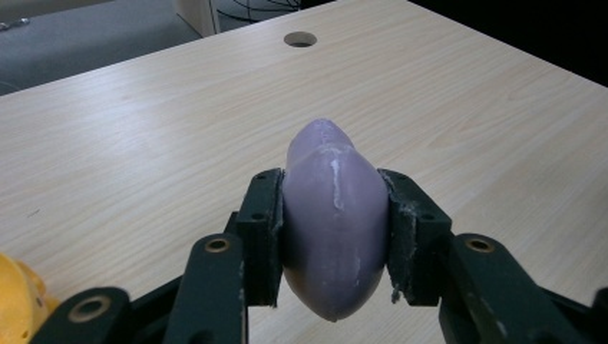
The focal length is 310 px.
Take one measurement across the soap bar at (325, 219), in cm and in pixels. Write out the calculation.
Physical size ≈ 2.7 cm
Edge pixels: (286, 218), (386, 221)
Size in the image = sqrt((386 - 286)^2 + (221 - 218)^2) = 100 px
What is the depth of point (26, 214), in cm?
25.7
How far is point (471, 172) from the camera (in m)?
0.305
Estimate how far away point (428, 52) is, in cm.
46.6
